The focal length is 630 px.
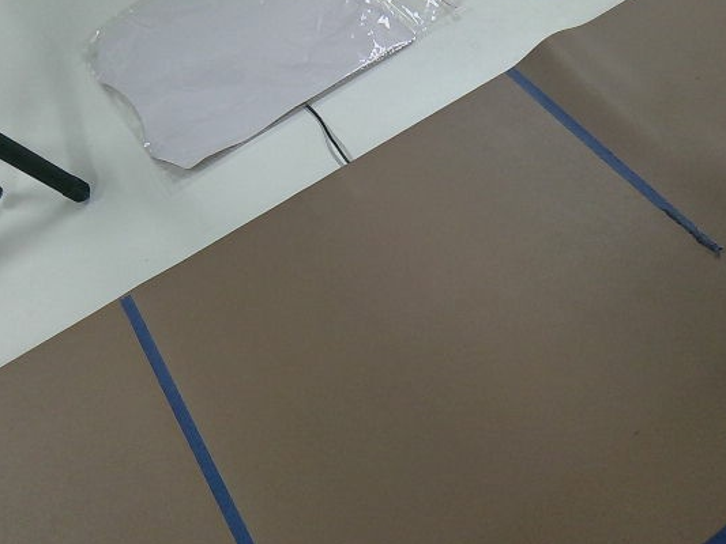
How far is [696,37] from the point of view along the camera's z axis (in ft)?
1.905

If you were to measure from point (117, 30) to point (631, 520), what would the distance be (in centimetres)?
83.5

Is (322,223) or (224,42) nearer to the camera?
(322,223)

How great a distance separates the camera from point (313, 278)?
1.695 feet

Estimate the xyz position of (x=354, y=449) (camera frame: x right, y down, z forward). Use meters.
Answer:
(-0.006, 0.125, 0.443)

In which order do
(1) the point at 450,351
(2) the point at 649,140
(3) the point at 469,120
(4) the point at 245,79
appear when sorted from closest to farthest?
(1) the point at 450,351, (2) the point at 649,140, (3) the point at 469,120, (4) the point at 245,79

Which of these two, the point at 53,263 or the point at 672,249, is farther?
the point at 53,263

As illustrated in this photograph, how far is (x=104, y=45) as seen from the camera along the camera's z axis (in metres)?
0.856

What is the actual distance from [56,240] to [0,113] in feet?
0.776

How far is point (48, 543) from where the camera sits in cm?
44.5

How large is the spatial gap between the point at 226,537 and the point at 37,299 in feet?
1.269

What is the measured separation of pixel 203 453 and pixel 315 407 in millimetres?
86

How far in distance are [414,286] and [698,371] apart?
213 millimetres

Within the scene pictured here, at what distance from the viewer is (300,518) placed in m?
0.425

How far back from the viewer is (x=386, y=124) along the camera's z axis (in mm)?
727

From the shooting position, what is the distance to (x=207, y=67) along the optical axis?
0.803 metres

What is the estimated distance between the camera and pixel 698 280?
1.521 feet

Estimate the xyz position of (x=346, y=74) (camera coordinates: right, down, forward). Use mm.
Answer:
(-19, -238, 770)

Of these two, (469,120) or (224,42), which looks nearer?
(469,120)

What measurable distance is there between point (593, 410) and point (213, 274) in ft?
1.038

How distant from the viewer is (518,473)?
417mm

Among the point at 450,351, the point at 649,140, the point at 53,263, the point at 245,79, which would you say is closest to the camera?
the point at 450,351

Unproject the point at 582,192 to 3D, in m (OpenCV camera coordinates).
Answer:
(0.181, -0.066, 0.517)
